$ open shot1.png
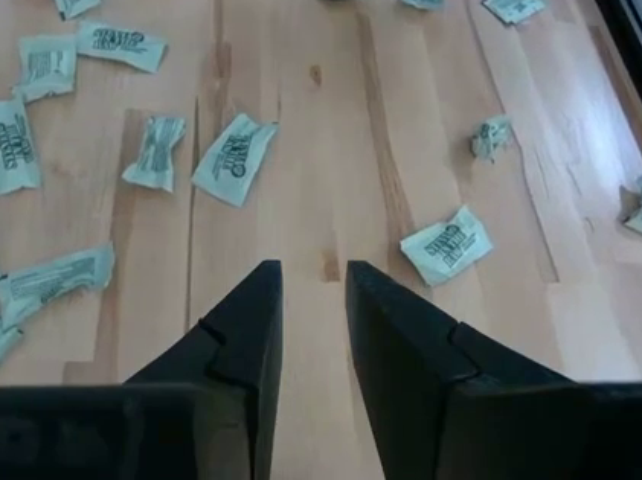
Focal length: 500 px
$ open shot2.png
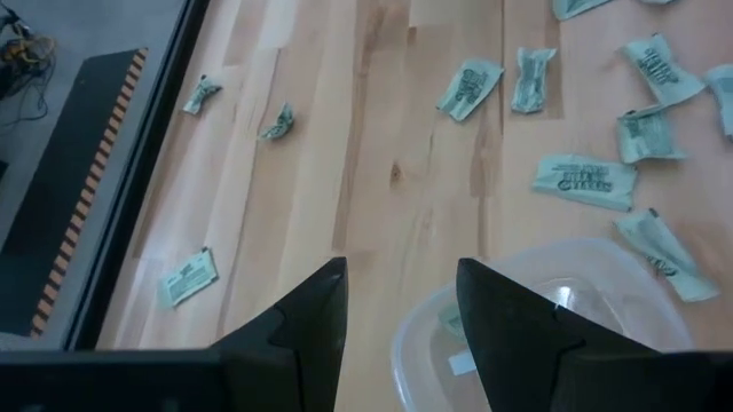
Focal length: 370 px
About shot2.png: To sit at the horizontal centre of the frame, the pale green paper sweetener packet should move left.
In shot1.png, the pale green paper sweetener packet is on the right.
